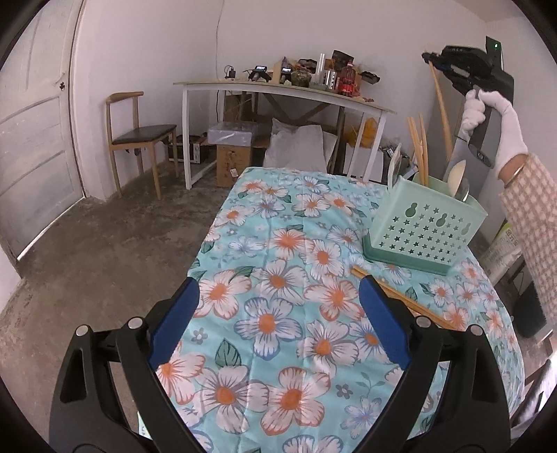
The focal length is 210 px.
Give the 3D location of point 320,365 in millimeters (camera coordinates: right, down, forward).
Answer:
(39, 138, 171)

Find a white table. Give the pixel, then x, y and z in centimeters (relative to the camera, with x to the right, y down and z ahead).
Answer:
[279,91], at (-0.4, -65.6, 93.3)

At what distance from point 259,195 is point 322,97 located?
78.3 cm

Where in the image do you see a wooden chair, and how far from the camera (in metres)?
(136, 132), 1.090 metres

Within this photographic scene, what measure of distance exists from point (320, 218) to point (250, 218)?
0.117 meters

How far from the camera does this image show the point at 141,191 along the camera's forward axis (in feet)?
4.183

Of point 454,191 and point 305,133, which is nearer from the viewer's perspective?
point 454,191

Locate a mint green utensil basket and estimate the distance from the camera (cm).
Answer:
(423, 228), 26.8 cm

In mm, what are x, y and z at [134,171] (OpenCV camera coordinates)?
(-1150, -397, 1373)

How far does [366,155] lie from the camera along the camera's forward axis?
1.737m

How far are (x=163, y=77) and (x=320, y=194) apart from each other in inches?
70.36

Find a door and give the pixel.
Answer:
(31, 139)

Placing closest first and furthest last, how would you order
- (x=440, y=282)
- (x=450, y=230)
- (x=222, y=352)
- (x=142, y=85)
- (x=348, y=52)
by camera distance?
(x=222, y=352) → (x=450, y=230) → (x=440, y=282) → (x=142, y=85) → (x=348, y=52)

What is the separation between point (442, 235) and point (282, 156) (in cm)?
133.5

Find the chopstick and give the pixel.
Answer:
(442, 108)

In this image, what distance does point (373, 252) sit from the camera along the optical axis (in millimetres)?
313

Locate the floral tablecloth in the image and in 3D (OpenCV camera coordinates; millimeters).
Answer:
(279, 314), at (-1, 97, 211)

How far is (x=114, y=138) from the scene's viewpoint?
3.478 feet

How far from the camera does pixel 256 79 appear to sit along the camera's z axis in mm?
1278

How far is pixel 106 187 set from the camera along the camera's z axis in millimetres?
1111

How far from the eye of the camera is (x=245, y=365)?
16.3 centimetres

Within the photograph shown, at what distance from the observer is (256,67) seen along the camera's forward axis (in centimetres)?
129.7

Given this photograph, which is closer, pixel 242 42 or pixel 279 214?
pixel 279 214
